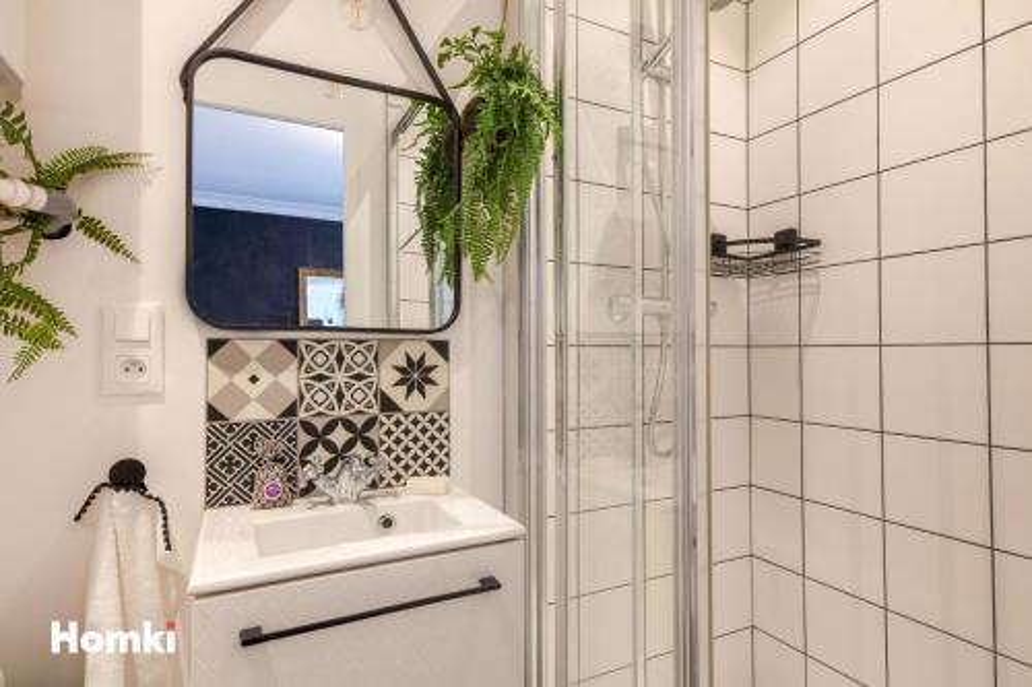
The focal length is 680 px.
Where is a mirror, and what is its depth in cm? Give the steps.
Location: (306, 201)
Opposite edges: (219, 50), (380, 331)
Span in pixels = √((380 − 219)² + (331 − 50)²) = 324 px
Real span ≈ 65.5 cm
Distance = focal length × real span / span in pixels = 680 × 65.5 / 324 = 137.5 cm
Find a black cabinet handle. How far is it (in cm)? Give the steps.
Location: (364, 615)
Opposite edges: (240, 642), (500, 584)
Span in pixels = √((500 − 240)² + (642 − 584)²) = 266 px
Real span ≈ 38.3 cm
Distance = focal length × real span / span in pixels = 680 × 38.3 / 266 = 97.9 cm
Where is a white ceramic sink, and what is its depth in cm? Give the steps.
Location: (337, 537)
Opposite edges: (197, 553), (514, 520)
Span in pixels = √((514 − 197)² + (553 − 520)²) = 319 px
Real span ≈ 57.2 cm
Distance = focal length × real span / span in pixels = 680 × 57.2 / 319 = 121.9 cm
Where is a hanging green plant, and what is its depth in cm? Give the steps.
Location: (486, 153)
Opposite edges: (450, 283), (504, 31)
Span in pixels = √((504 − 450)² + (283 − 31)²) = 258 px
Real span ≈ 50.7 cm
Distance = focal length × real span / span in pixels = 680 × 50.7 / 258 = 133.6 cm
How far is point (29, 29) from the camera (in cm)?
120.7
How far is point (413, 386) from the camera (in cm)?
148.7
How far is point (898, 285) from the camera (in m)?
1.496
